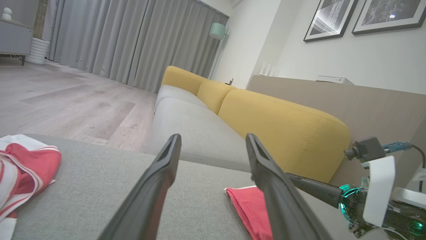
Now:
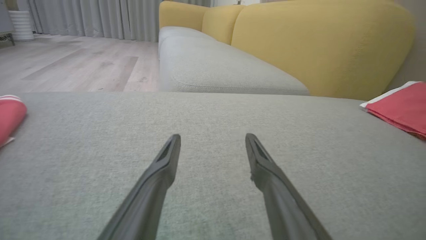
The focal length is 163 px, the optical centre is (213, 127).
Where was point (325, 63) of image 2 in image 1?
[284, 150]
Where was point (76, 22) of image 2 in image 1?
[88, 60]
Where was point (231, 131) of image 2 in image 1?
[197, 200]
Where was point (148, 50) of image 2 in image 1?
[145, 99]
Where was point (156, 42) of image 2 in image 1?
[155, 93]
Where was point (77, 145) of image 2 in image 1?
[98, 195]
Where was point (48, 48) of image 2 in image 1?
[54, 76]
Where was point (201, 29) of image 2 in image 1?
[197, 94]
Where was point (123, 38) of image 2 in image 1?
[126, 83]
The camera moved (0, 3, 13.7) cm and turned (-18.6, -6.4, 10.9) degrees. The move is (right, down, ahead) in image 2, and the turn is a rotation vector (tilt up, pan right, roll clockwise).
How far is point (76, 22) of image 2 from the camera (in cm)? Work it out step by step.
Same point in image 1: (88, 60)
Lens distortion: too large to triangulate
Depth by eye: about 266.5 cm
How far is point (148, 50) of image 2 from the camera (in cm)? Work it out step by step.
Same point in image 1: (145, 99)
Lens distortion: small
With the camera's turn undone = (145, 99) rotated by (18.6, 6.4, -10.9) degrees = (150, 55)
Disparity in y = 55 - 50 = 5 px, too small to triangulate
Depth by eye: about 243.2 cm
